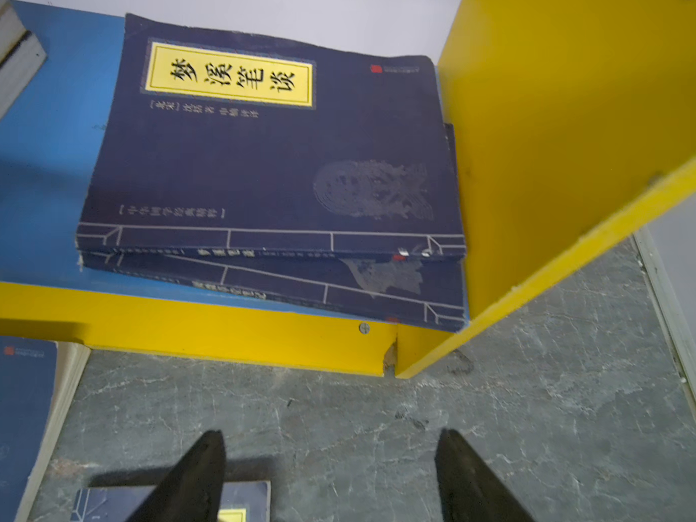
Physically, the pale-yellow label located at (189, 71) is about 93 mm in length.
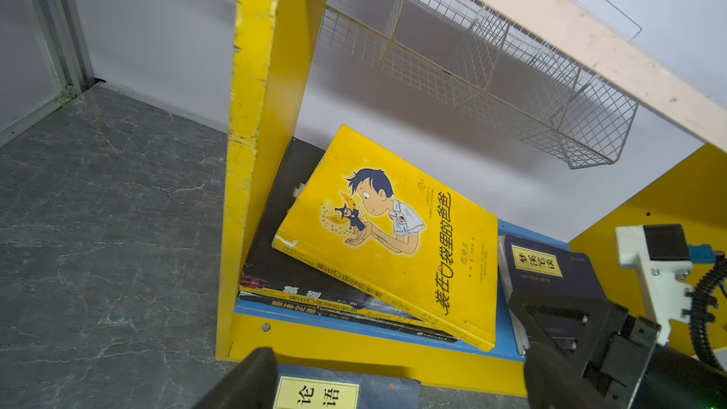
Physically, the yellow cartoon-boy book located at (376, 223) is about 210 mm in length.
